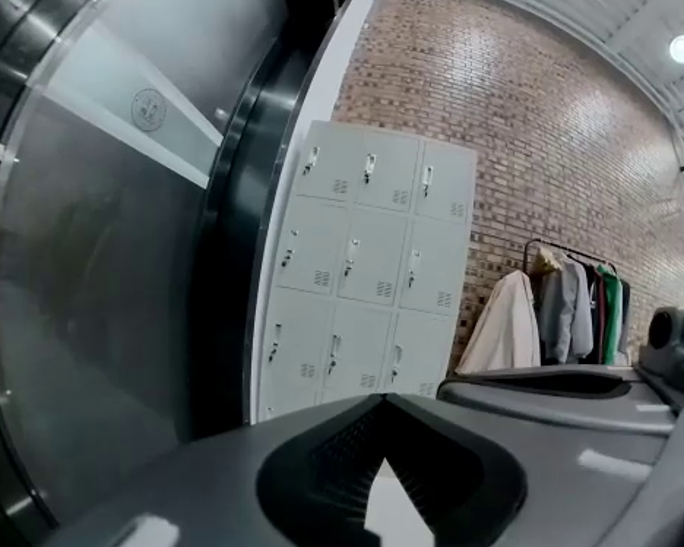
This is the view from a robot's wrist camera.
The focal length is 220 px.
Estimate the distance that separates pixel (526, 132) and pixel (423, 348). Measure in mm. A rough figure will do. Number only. 2022
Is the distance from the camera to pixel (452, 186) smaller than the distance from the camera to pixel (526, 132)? Yes
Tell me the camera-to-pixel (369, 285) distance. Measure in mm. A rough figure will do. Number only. 983
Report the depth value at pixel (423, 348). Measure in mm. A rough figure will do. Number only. 932
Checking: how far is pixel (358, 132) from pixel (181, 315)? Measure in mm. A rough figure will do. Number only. 1142
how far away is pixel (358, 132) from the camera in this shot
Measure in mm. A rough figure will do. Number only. 1044
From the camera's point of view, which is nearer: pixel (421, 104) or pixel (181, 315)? pixel (181, 315)
